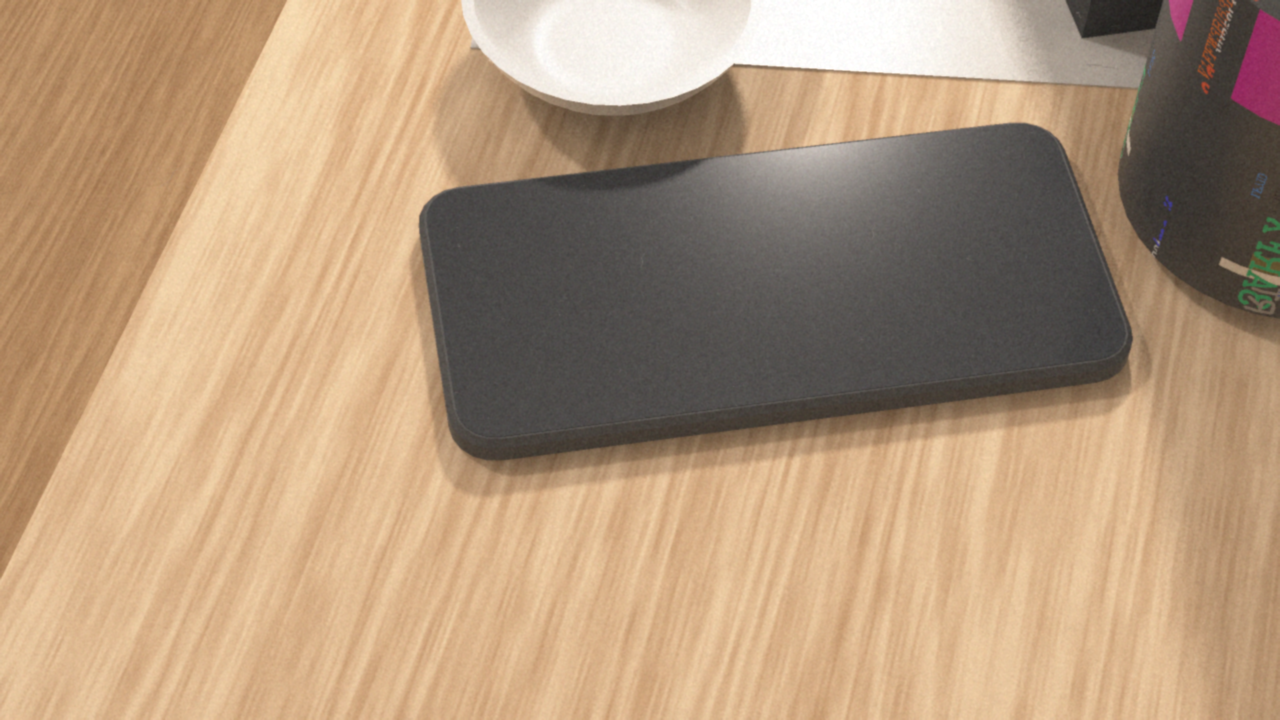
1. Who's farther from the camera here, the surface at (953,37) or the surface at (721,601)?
the surface at (953,37)
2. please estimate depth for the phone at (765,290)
21.7 inches
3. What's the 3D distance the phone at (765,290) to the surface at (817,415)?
1.3 inches
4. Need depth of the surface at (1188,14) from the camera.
20.1 inches
